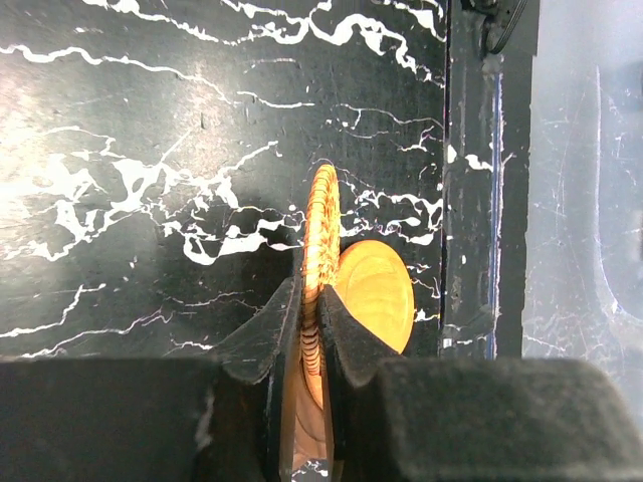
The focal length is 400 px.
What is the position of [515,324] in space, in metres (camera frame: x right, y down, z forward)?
(0.207, 0.083, 0.401)

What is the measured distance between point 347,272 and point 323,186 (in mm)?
119

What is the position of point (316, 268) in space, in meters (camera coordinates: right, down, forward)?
(0.001, 0.009, 0.139)

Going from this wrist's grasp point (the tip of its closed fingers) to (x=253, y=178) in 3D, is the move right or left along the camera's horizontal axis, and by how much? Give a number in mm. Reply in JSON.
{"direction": "left", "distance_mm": 36}

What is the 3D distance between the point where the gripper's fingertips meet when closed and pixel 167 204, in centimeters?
11.4

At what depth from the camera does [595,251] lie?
0.49 m

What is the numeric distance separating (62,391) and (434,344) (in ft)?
1.11

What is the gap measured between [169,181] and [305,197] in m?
0.09

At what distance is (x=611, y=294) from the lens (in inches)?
20.68

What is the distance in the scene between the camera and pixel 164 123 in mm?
216

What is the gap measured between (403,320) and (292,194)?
0.12 meters

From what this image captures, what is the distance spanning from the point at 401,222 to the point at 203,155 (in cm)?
16.1

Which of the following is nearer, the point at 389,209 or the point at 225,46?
the point at 225,46

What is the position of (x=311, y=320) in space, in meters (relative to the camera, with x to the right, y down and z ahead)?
(-0.001, 0.025, 0.129)

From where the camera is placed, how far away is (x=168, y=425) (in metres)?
0.03

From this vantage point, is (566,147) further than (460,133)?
Yes

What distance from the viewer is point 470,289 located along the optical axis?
365mm

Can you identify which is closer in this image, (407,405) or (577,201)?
(407,405)

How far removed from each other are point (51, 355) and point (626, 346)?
0.69m

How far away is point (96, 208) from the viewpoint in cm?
20.1

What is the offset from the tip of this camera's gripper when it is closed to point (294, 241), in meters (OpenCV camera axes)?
(-0.011, -0.020, 0.113)

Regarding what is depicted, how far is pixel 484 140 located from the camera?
362 millimetres

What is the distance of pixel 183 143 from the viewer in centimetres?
22.2

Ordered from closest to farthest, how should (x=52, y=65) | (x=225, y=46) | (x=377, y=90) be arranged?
1. (x=52, y=65)
2. (x=225, y=46)
3. (x=377, y=90)

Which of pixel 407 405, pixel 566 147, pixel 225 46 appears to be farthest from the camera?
pixel 566 147

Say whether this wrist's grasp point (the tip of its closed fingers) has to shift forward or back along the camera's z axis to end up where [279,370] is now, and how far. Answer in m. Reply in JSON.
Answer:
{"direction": "back", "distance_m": 0.077}

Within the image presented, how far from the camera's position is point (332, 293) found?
130mm
